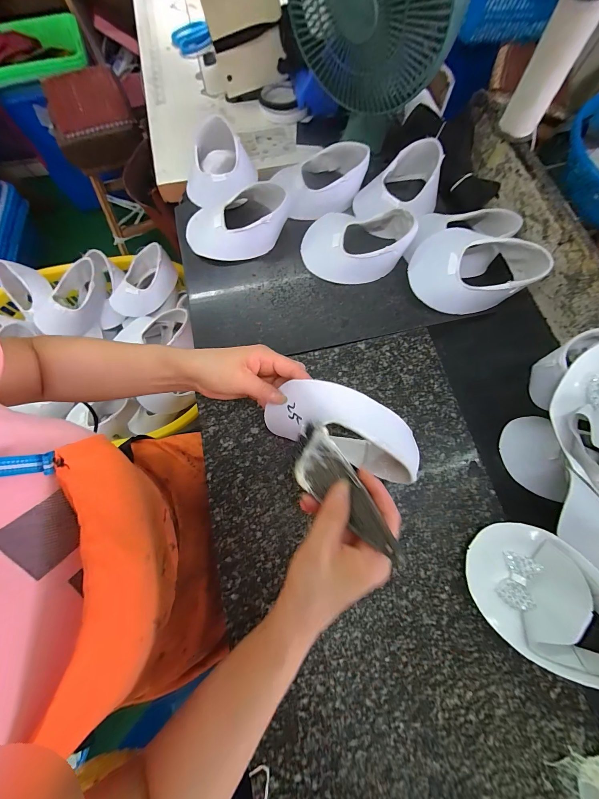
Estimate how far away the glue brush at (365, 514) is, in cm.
25.0
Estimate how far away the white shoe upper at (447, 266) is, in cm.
43.9
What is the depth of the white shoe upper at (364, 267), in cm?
46.0
